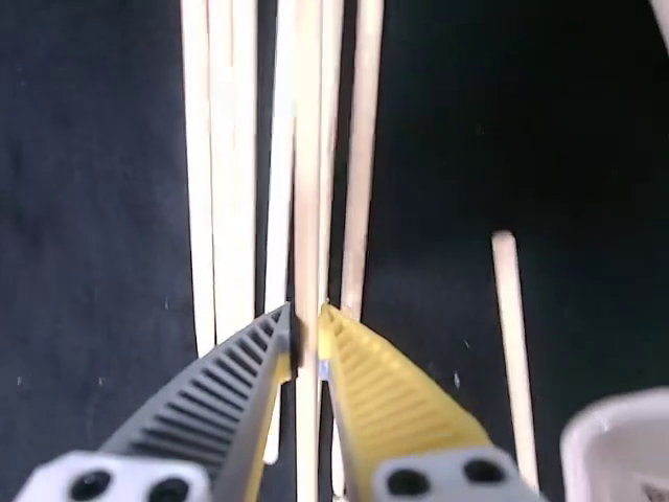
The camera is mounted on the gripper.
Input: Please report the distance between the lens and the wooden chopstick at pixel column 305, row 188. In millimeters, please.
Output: Estimated at 123 mm.
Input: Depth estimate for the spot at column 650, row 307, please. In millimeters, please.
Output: 141 mm from the camera.
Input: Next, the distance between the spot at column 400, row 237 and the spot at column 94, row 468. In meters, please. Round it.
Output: Looks like 0.09 m.
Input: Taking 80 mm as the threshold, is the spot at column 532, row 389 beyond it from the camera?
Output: Yes.
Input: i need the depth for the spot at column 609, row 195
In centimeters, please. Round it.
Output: I'd say 13 cm.
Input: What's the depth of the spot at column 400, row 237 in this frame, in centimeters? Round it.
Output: That's 14 cm.
